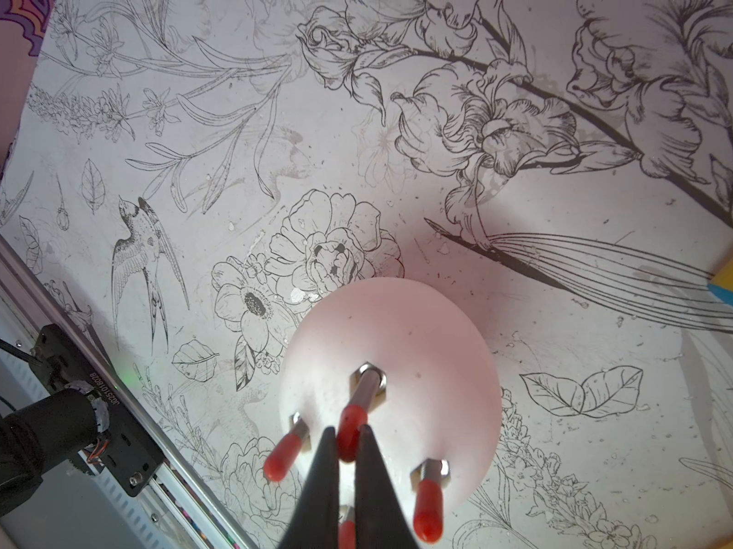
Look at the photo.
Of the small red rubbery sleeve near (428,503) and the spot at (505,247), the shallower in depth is the small red rubbery sleeve near (428,503).
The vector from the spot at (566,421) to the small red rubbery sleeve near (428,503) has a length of 0.156 metres.
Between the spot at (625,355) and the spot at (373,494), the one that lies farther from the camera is the spot at (625,355).
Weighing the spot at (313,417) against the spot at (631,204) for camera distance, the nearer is the spot at (313,417).
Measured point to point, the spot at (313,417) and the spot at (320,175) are 0.160 metres apart.
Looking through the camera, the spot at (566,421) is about 0.216 metres away.
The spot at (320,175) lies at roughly 0.230 metres from the camera.
